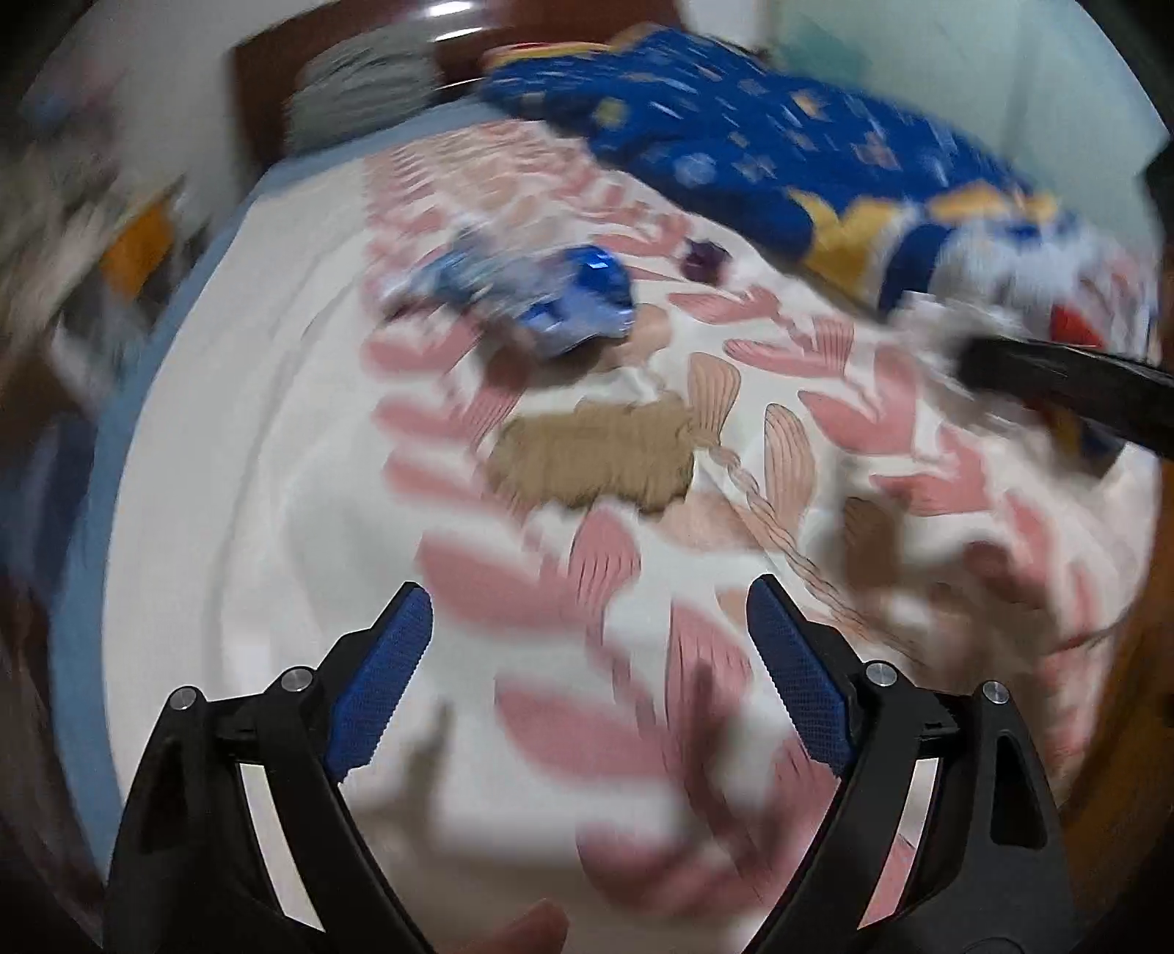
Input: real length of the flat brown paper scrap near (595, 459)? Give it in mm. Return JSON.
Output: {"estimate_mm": 113}
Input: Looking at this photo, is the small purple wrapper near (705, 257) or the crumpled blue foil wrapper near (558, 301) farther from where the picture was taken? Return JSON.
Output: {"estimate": "small purple wrapper"}
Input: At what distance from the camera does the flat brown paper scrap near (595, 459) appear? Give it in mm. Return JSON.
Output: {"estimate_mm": 239}
